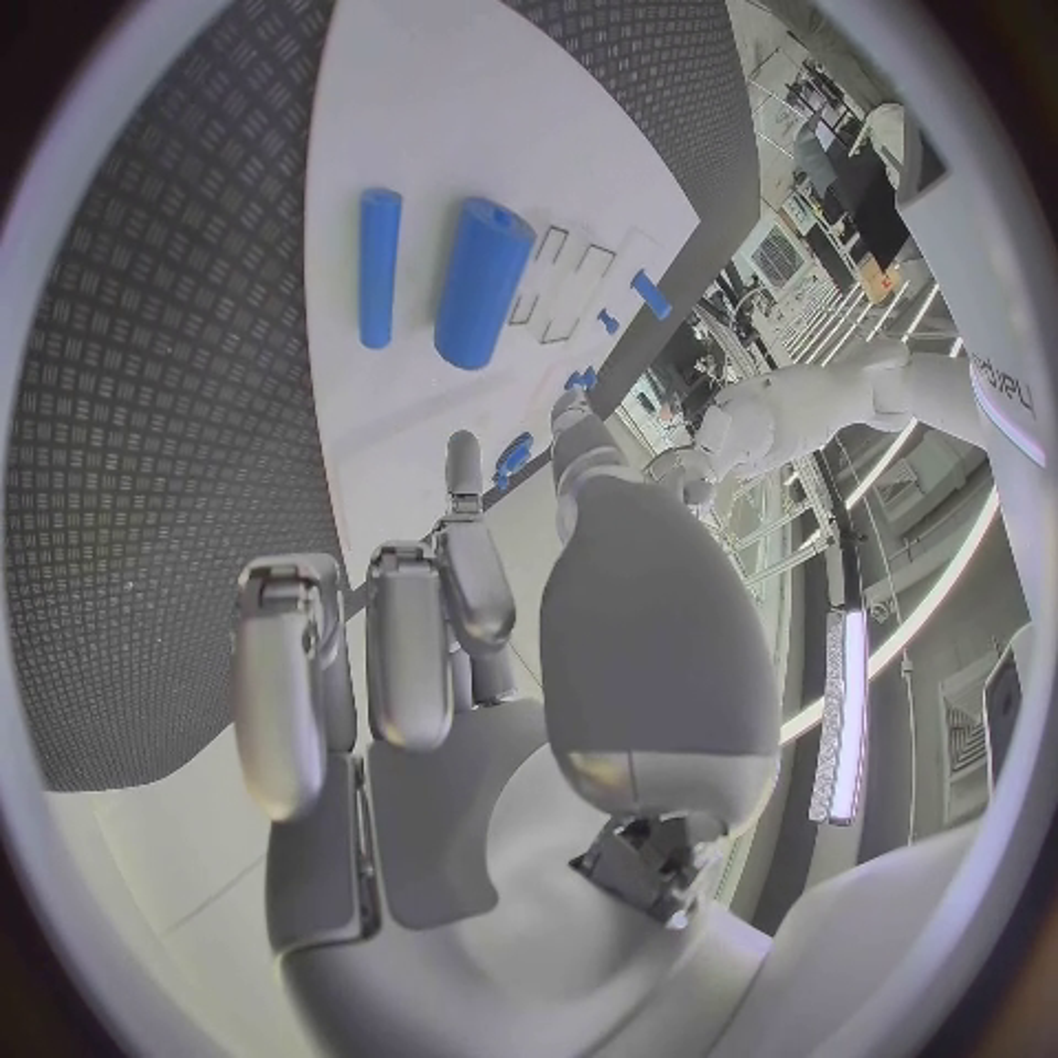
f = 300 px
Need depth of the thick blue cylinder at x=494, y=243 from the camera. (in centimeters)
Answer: approx. 9.4 cm
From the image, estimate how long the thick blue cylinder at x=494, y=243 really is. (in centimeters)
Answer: approx. 6.3 cm
